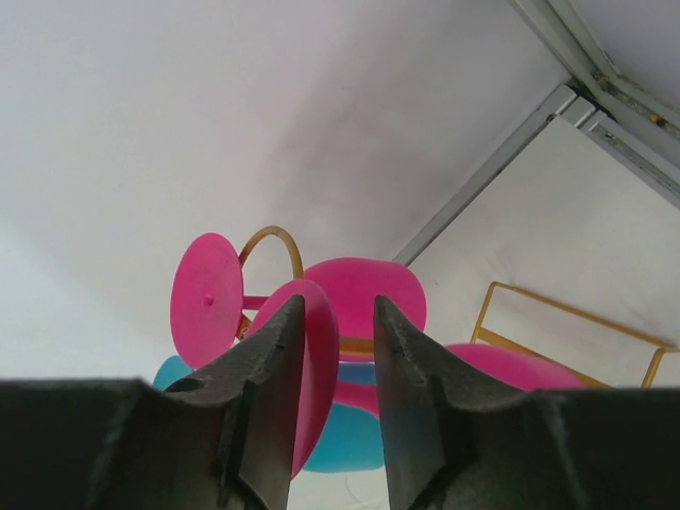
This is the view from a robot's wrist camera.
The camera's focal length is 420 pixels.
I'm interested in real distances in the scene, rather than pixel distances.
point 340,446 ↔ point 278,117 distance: 284mm.
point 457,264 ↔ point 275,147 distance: 258mm.
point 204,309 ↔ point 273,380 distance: 166mm.
